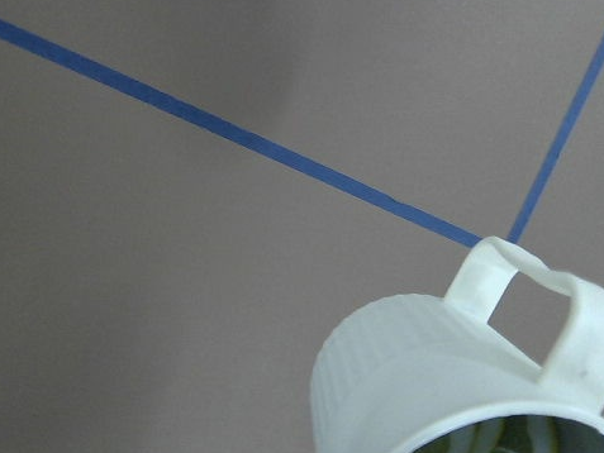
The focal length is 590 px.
Relative to the camera, is the spot at pixel (276,23) nearer than the spot at pixel (427,405)?
[a] Yes
[b] No
Answer: b
The spot at pixel (313,33): more than 23 centimetres from the lens or not?
[a] No
[b] Yes
Answer: b
Distance from camera to the spot at pixel (281,189): does it exceed 24 centimetres?
[a] No
[b] Yes
Answer: b
What's the straight distance from the spot at pixel (250,105) over to the spot at pixel (313,33)?
[a] 9 centimetres
[b] 4 centimetres
[c] 6 centimetres
Answer: c
How far into the scene is the spot at pixel (603,443), counting from the camera?
[a] 29 centimetres
[b] 18 centimetres
[c] 7 centimetres
[d] 11 centimetres
Answer: b
is the spot at pixel (556,148) further away than 30 centimetres from cam
[a] No
[b] Yes
Answer: b
Distance, the spot at pixel (556,148) to the spot at pixel (603,443)?
[a] 28 centimetres
[b] 14 centimetres
Answer: a
Can you measure the spot at pixel (427,405) to the spot at pixel (281,189)?
[a] 24 centimetres
[b] 16 centimetres
Answer: a
